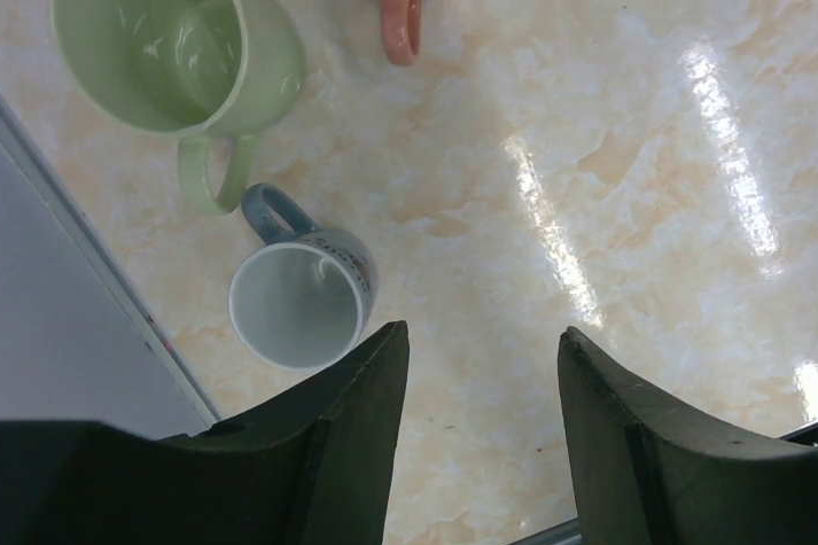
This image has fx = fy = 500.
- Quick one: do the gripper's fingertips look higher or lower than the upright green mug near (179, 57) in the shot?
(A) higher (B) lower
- B
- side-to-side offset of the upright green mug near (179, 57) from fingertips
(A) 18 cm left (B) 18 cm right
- A
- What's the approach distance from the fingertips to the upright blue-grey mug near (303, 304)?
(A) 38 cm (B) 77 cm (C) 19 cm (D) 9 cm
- D
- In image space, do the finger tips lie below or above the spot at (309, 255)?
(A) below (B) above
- A
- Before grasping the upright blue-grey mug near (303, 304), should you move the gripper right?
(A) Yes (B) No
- B
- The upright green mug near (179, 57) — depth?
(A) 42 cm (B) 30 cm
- B
